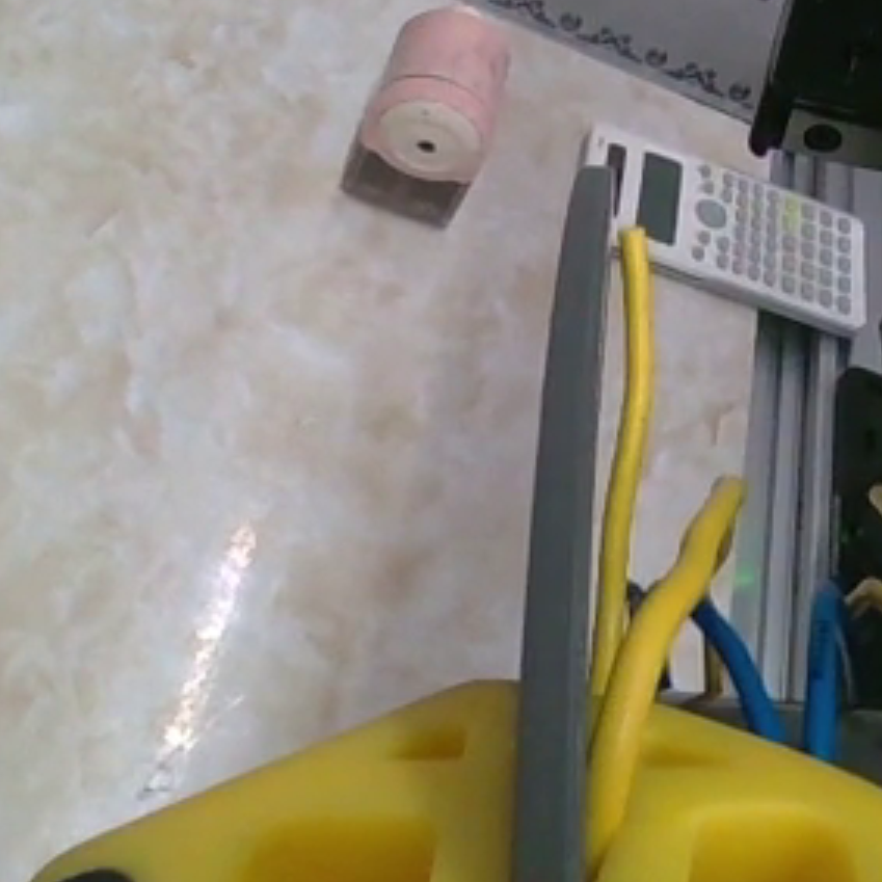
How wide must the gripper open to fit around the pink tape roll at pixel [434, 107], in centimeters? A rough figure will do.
About 5cm
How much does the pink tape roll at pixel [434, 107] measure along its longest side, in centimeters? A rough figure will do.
About 8cm
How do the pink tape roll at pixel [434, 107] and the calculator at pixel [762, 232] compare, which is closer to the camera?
The pink tape roll
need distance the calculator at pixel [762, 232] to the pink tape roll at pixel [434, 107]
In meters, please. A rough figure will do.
About 0.22m
